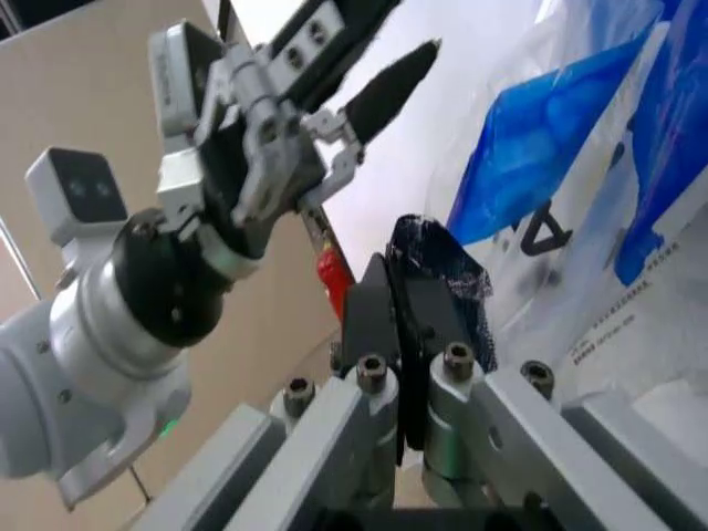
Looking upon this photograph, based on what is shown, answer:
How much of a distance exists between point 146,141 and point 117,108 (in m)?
0.187

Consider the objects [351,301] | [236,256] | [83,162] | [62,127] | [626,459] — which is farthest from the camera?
[62,127]

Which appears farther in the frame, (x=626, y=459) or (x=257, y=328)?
(x=257, y=328)

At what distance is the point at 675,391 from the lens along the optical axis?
0.410 m

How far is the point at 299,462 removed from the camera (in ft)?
0.207

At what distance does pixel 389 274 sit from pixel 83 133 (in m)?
2.311

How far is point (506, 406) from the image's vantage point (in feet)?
0.232

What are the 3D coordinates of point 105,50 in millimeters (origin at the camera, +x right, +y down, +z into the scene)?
(-1328, -892, 1931)

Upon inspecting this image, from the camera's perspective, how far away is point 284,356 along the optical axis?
222.0 cm

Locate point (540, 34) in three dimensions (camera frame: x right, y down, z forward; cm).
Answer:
(18.7, -17.1, 34.6)

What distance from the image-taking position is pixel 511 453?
2.76 inches

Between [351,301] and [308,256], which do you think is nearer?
[351,301]

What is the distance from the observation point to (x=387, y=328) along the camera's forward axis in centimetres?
10.5

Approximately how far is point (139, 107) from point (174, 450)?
144.6 cm

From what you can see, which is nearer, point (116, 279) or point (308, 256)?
point (116, 279)

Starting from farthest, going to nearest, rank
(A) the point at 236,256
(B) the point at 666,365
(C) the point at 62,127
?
(C) the point at 62,127, (B) the point at 666,365, (A) the point at 236,256

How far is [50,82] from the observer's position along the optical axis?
6.027ft

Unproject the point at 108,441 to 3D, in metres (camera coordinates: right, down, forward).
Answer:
(-0.156, 0.084, 0.230)

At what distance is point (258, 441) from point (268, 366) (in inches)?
86.90

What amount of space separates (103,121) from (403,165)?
1.964m

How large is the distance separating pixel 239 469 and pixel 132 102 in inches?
92.16

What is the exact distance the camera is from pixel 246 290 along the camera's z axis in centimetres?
211.7

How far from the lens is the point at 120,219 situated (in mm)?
246
